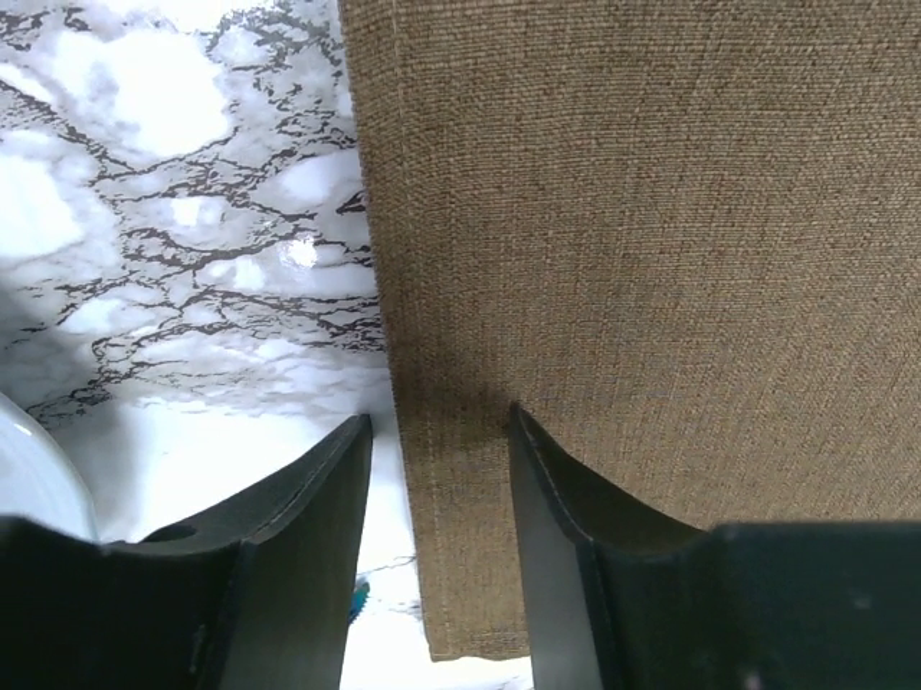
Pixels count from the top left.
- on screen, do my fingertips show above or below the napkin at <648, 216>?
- The fingertips appear below the napkin at <648, 216> in the shot.
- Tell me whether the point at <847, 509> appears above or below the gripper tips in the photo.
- In the photo, the point at <847, 509> is below the gripper tips.
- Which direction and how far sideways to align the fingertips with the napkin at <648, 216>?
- From here, 4.5 cm to the right.
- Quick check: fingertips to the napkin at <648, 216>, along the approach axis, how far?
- 1.6 cm.
